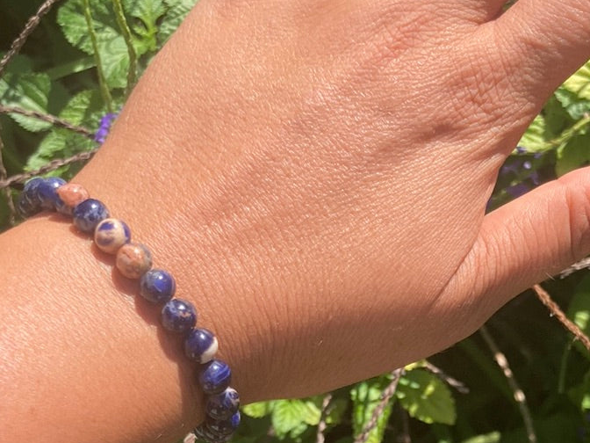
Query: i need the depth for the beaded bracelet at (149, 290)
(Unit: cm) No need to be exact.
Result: 28
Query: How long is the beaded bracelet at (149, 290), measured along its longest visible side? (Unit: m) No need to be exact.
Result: 0.06
